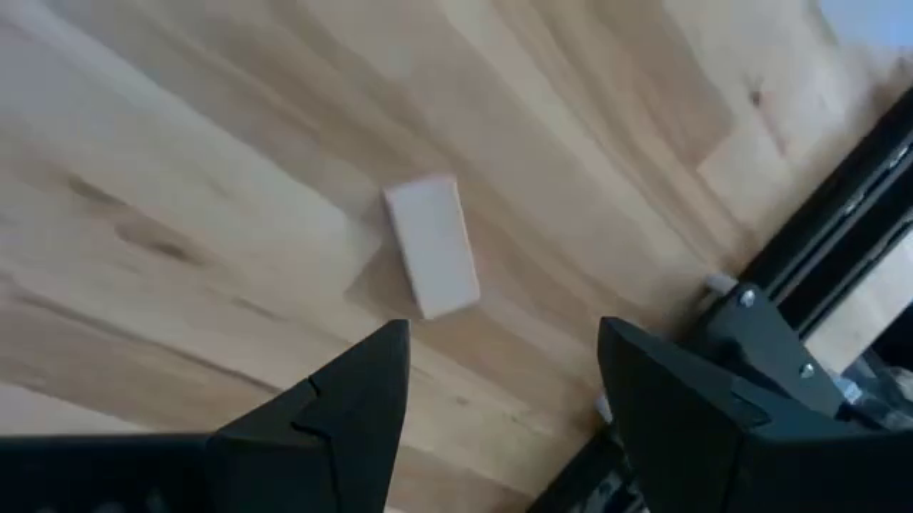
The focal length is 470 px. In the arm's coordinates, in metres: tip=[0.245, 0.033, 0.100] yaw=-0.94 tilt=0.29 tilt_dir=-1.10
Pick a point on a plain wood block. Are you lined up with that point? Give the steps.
Plain wood block: pixel (422, 201)
Spot straight below the gripper: (422, 209)
Gap right in the picture ≈ 0.000 m
Gap up in the picture ≈ 0.003 m
Picture right, in the arm's axes = (cos(yaw), sin(yaw)) = (cos(-0.94), sin(-0.94)) = (0.590, -0.808)
Picture up, in the arm's axes = (-sin(yaw), cos(yaw)) = (0.808, 0.590)
Move = gap right × picture right + gap up × picture up = 0.000 × (0.590, -0.808) + 0.003 × (0.808, 0.590) = (0.002, 0.002) m
Goal = tip + move = (0.245, 0.033) + (0.002, 0.002) = (0.247, 0.035) m
Length of the move = √(0.002² + 0.002²) = 0.003 m
Lined up (within 0.02 m)? 0.003 < 0.02, so yes
